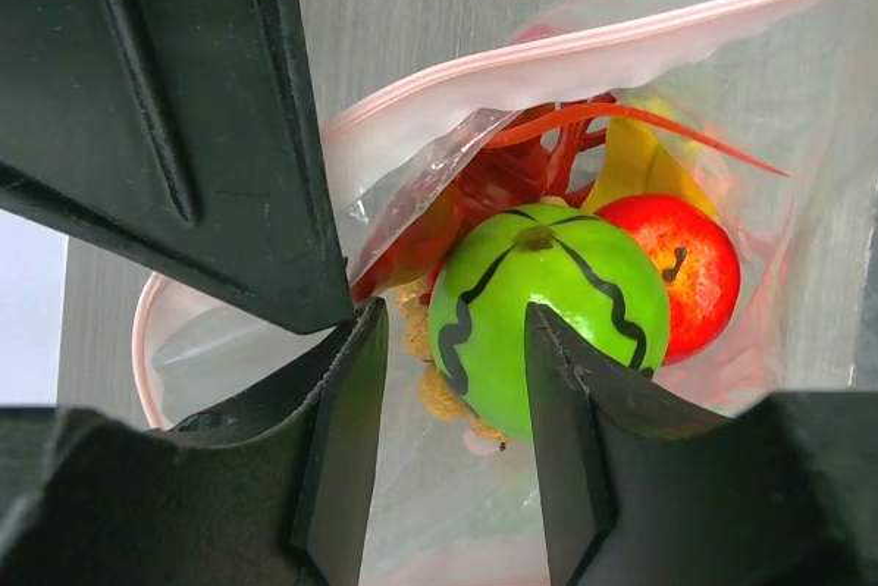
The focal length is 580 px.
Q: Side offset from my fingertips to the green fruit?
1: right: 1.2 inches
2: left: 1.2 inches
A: 1
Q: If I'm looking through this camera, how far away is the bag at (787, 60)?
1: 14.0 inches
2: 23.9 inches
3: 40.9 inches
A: 1
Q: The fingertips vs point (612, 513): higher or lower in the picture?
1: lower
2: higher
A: 2
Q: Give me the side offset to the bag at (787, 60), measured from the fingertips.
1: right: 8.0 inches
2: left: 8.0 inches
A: 1
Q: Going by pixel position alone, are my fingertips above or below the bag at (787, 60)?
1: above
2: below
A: 2
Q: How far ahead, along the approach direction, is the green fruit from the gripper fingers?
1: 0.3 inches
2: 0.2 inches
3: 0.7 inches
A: 3
